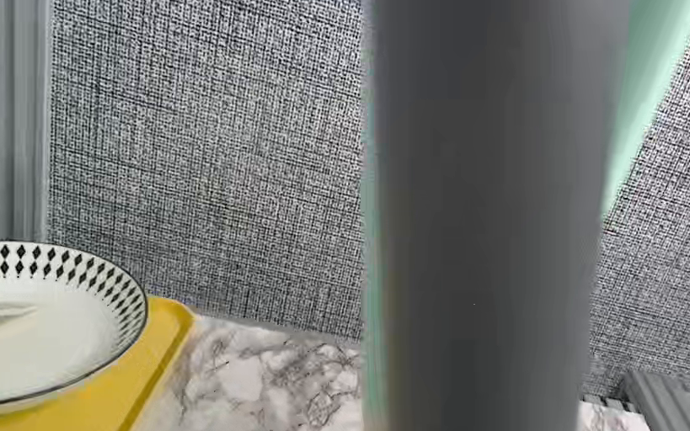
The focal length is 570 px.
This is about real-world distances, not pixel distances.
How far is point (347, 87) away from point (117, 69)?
0.718 ft

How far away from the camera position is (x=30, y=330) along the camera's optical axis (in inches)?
20.32

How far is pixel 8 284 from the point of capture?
55.2cm

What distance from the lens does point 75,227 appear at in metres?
0.666

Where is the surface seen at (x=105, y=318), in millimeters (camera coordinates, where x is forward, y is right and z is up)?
(538, -197, -83)

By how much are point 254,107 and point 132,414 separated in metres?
0.282

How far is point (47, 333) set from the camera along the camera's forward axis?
518 millimetres

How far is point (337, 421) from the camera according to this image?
0.504 metres

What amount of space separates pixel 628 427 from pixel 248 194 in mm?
471

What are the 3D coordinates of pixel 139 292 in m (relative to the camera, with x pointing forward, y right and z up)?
(0.547, -0.173, -0.064)

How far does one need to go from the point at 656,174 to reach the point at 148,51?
53.5 centimetres

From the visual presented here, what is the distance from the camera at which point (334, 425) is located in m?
0.501

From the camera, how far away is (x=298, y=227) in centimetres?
63.8

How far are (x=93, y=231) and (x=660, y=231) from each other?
24.51 inches

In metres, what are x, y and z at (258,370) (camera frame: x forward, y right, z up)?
(0.542, -0.072, -0.133)

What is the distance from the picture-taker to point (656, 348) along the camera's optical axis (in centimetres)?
64.4

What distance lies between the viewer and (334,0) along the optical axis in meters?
0.548

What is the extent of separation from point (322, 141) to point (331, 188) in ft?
0.164
